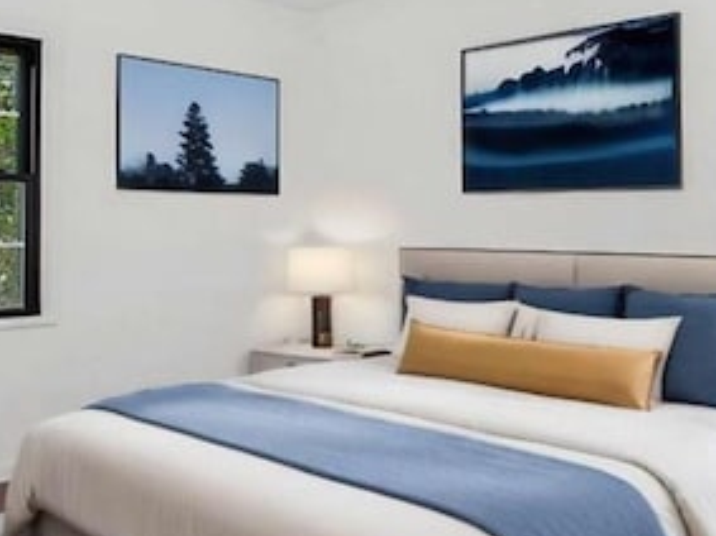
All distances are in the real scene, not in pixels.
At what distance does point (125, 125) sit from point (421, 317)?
1900 mm

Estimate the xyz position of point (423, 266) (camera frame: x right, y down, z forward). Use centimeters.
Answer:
(36, -1, 484)

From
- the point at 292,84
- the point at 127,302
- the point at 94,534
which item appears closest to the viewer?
the point at 94,534

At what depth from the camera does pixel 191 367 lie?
16.2 ft

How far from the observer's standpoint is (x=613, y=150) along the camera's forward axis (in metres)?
4.18

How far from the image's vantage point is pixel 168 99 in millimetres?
4743

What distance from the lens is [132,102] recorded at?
15.0 feet

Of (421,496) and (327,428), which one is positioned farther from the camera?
(327,428)

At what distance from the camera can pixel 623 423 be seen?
9.85ft

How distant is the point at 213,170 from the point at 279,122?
62 centimetres

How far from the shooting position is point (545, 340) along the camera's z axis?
3.73 meters

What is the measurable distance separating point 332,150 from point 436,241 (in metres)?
1.03

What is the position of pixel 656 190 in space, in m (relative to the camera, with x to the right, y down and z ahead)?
(1.38, -0.37, 4.06)

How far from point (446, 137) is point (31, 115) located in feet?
7.37

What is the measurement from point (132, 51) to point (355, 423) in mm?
2633

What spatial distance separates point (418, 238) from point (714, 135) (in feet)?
5.70

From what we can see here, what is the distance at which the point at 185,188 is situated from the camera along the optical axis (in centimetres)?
487

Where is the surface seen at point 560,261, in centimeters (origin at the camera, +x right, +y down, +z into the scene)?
(98, -4, 425)

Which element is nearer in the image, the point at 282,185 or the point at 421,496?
the point at 421,496

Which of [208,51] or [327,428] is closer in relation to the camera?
[327,428]

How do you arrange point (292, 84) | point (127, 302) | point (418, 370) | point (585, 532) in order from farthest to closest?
point (292, 84), point (127, 302), point (418, 370), point (585, 532)

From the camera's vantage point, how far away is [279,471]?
2.50 m

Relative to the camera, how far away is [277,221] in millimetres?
5411
